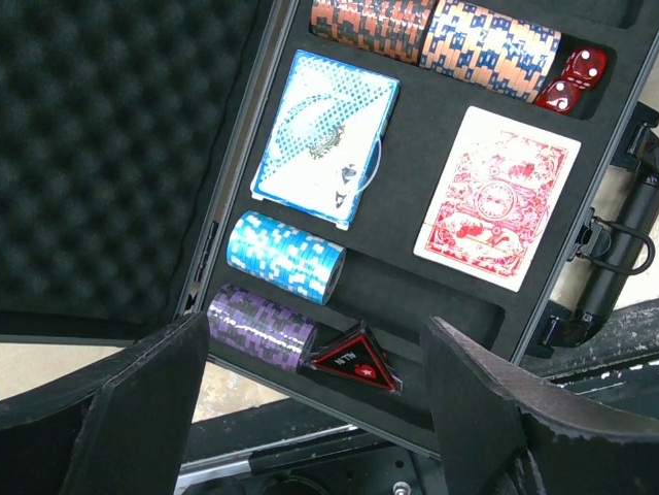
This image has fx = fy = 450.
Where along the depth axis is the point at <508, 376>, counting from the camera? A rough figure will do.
9cm

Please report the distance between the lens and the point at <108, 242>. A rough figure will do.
28cm

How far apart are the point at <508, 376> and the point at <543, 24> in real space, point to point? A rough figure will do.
23cm

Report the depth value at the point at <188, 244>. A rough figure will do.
31cm

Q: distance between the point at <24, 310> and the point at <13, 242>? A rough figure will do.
4cm

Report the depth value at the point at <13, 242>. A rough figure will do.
25cm

